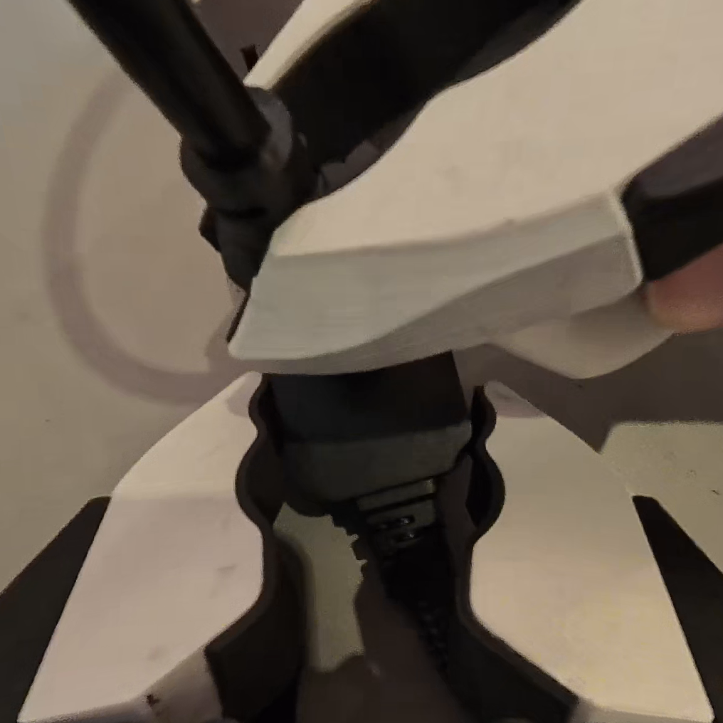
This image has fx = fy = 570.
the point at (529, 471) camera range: 0.095 metres
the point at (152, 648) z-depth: 0.066 metres
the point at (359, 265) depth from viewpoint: 0.069 metres
